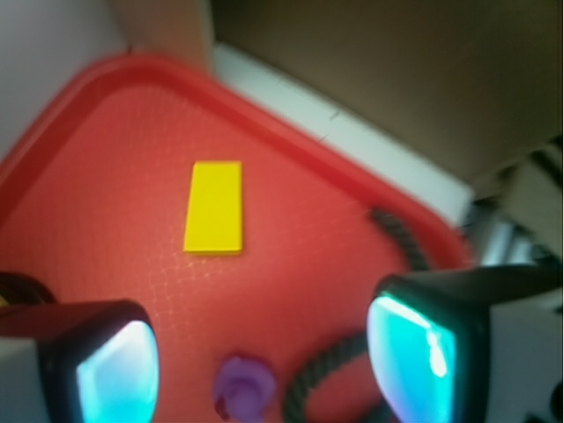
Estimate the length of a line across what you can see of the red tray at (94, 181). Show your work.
Physical size ≈ 22.8 cm
Edges: (63, 91), (325, 345)
Apparent size = √((325 - 63)² + (345 - 91)²) = 365 px
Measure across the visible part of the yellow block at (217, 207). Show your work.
Physical size ≈ 3.1 cm
Edges: (189, 207), (241, 207)
Apparent size = 241 - 189 = 52 px
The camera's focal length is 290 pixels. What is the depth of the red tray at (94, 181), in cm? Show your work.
Distance = focal length · physical size / apparent size = 290 · 22.8 / 365 = 18.1 cm
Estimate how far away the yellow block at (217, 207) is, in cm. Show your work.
Distance = focal length · physical size / apparent size = 290 · 3.1 / 52 = 17.3 cm
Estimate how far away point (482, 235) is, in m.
0.190
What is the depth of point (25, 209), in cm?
17.1
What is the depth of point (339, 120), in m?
0.209
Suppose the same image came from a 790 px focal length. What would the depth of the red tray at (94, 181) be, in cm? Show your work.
Distance = focal length · physical size / apparent size = 790 · 22.8 / 365 = 49.3 cm
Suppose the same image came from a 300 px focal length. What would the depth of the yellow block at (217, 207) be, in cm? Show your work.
Distance = focal length · physical size / apparent size = 300 · 3.1 / 52 = 17.9 cm
